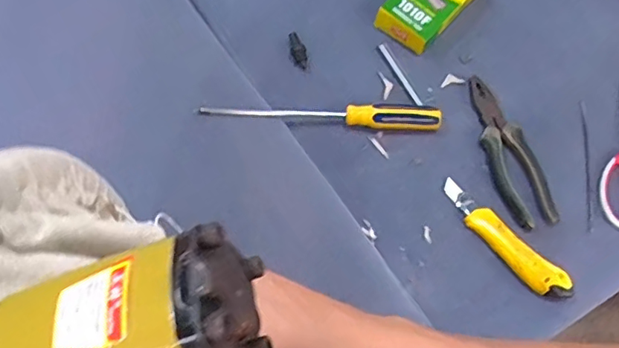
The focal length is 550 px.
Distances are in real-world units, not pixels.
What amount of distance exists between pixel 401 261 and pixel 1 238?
0.436m

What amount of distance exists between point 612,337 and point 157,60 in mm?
1246

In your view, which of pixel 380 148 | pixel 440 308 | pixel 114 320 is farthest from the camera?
pixel 380 148

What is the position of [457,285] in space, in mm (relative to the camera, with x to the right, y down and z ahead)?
(167, 126, 621)

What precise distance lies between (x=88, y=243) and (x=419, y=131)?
0.456 meters

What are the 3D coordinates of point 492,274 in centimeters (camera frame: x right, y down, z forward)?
(20.7, 11.4, 62.4)

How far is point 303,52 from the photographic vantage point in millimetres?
717

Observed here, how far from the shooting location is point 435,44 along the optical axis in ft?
2.369

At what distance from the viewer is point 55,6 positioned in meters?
0.737

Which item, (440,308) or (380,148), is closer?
(440,308)

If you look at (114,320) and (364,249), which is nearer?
(114,320)

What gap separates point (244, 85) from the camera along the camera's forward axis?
0.702 metres

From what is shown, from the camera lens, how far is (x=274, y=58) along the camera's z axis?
724 millimetres

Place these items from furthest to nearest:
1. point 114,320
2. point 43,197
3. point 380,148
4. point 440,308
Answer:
1. point 380,148
2. point 440,308
3. point 43,197
4. point 114,320

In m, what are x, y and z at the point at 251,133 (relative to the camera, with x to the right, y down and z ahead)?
(-0.069, -0.048, 0.661)

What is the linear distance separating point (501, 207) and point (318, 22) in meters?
0.343

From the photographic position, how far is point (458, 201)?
2.145 ft

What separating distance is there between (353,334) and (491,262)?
433mm

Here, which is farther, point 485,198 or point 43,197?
point 485,198

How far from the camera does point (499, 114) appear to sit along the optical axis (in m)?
0.687

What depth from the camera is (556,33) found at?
0.766 m

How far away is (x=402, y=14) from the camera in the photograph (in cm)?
70.7

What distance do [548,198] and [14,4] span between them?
2.395ft
